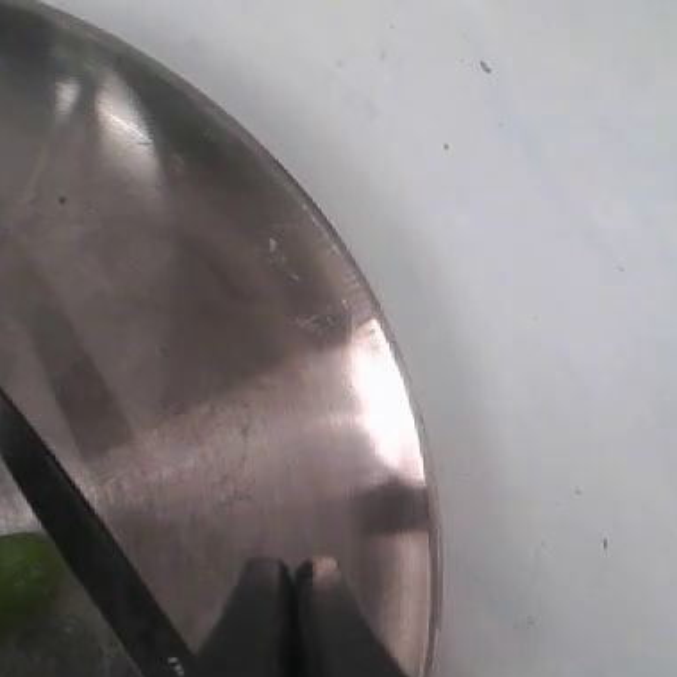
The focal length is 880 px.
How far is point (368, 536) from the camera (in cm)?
22.1
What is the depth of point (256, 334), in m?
0.224
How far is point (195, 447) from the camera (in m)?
0.215
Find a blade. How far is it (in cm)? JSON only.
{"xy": [52, 504], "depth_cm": 20.1}
